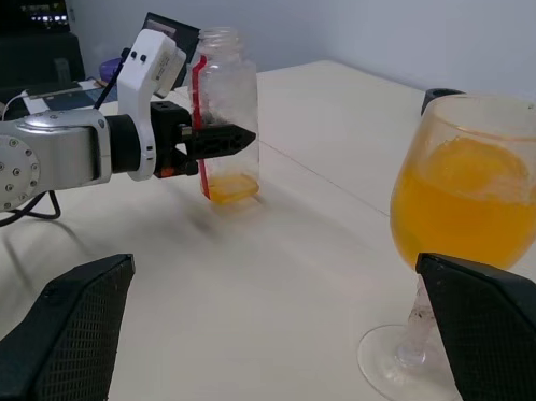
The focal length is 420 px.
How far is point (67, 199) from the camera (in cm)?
44.0
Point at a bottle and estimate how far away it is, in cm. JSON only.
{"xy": [223, 89], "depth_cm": 34.4}
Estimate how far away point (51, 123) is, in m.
0.303
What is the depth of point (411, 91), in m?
0.724
